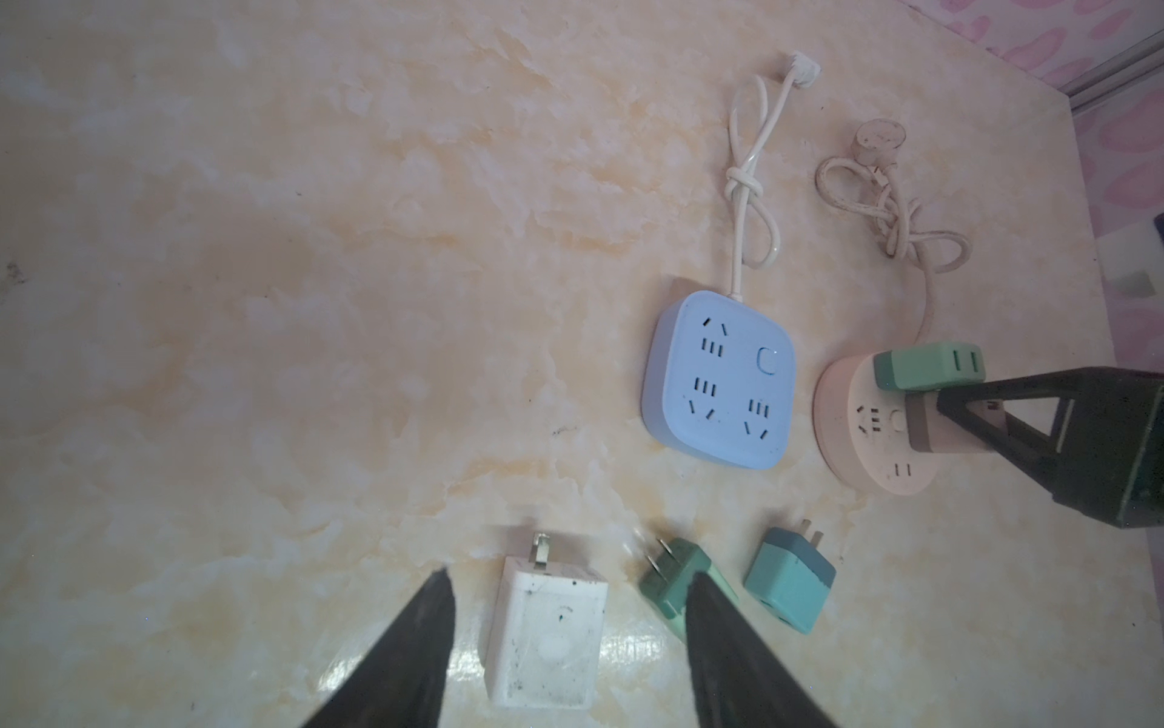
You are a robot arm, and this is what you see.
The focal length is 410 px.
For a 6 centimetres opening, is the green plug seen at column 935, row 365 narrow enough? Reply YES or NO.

YES

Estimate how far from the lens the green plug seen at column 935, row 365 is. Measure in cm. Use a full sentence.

From the lens, the green plug seen at column 935, row 365 is about 27.5 centimetres away.

